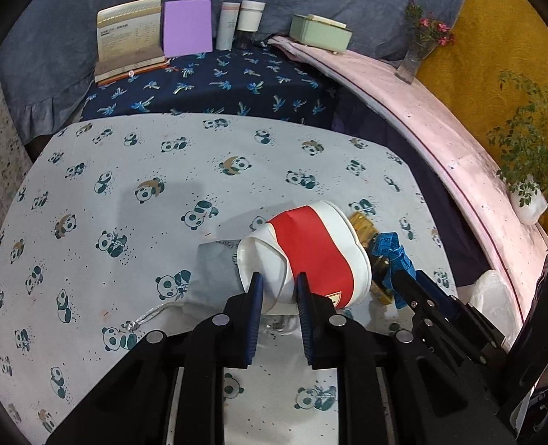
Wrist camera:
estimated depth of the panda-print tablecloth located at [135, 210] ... 19.1cm
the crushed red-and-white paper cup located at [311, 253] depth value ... 13.2cm
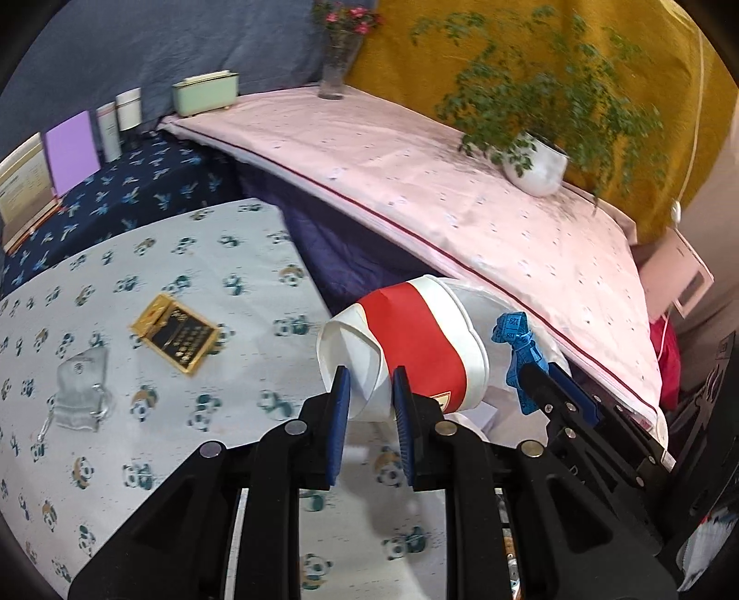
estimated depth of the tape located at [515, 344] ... 16.1cm
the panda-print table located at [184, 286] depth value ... 27.1cm
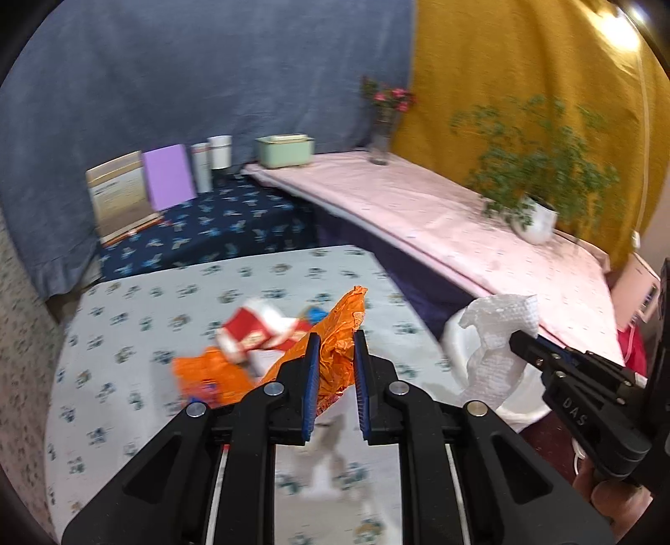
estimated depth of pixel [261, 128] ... 88.5cm
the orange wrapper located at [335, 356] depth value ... 12.1cm
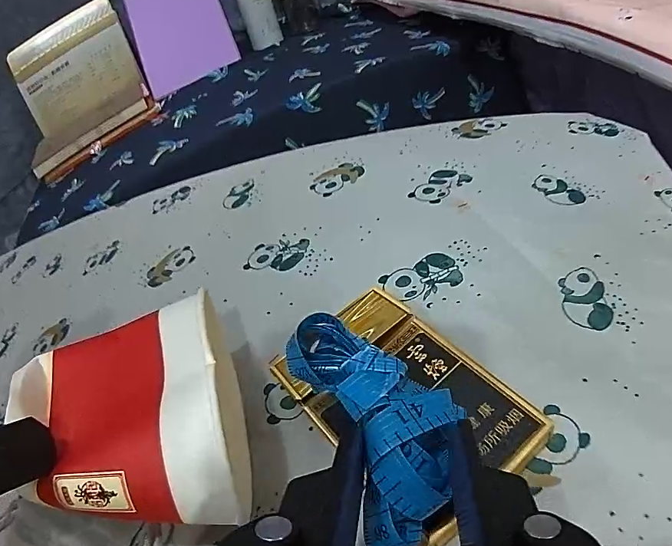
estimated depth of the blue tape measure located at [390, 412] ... 11.4cm
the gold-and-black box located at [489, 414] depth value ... 13.8cm
